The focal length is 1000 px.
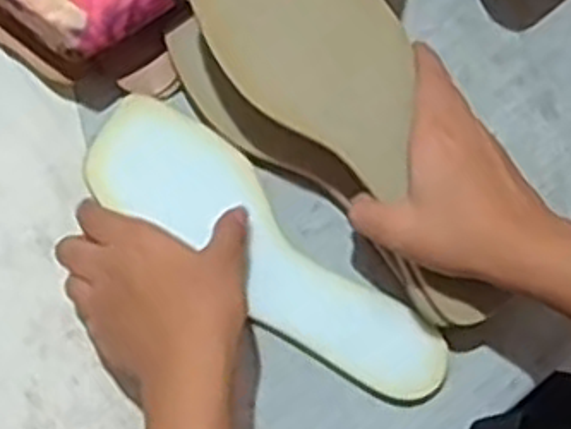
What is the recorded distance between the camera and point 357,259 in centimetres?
57.4

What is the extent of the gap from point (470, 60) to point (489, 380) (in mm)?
190

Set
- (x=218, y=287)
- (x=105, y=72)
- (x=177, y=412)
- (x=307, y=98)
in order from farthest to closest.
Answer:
(x=105, y=72) > (x=307, y=98) > (x=218, y=287) > (x=177, y=412)

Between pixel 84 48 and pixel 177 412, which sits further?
pixel 84 48

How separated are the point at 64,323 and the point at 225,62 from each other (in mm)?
177

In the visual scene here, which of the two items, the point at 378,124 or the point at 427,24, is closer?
the point at 378,124

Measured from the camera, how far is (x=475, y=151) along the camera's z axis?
50.1 cm

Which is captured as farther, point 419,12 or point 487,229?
point 419,12

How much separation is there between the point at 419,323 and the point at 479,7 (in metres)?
0.199

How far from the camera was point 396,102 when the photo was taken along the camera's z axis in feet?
1.769

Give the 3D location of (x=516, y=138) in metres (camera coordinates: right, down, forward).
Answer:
(0.138, -0.046, 0.595)

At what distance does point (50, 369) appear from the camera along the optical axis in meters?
0.562

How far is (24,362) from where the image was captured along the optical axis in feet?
1.845

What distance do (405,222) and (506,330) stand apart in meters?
0.103

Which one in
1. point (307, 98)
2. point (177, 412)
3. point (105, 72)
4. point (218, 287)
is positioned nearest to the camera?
point (177, 412)

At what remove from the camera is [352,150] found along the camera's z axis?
0.532m

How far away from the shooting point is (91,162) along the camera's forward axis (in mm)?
577

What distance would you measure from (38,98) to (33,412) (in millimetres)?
183

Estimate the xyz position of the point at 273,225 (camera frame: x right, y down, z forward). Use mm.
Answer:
(-7, 6, 570)

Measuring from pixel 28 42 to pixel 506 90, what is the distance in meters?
0.286

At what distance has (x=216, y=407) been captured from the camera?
0.439 meters

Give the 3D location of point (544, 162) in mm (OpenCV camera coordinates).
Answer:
(154, -31, 592)

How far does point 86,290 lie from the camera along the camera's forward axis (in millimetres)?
524
